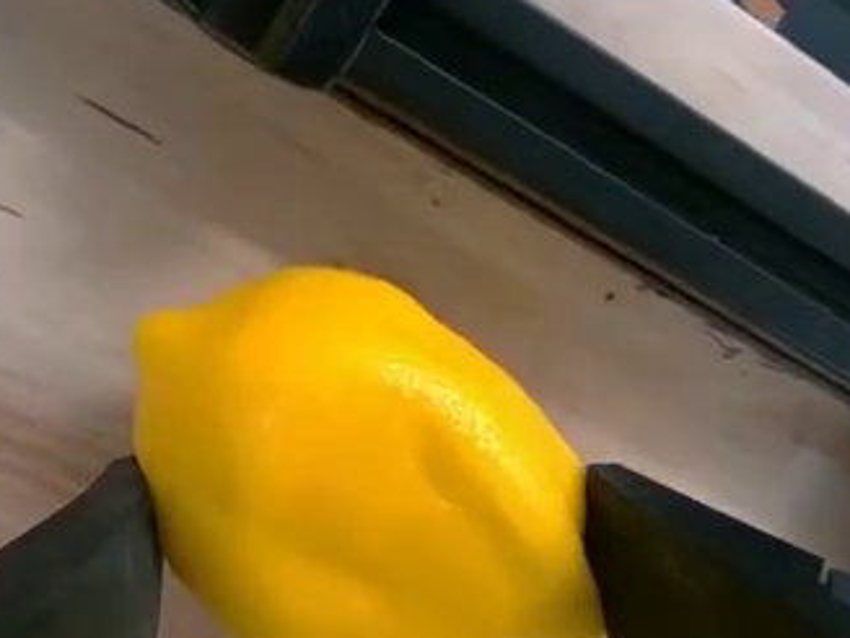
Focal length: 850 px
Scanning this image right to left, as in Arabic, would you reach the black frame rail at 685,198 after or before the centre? Before.
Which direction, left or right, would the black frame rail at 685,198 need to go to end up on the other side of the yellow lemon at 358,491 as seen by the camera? Left.
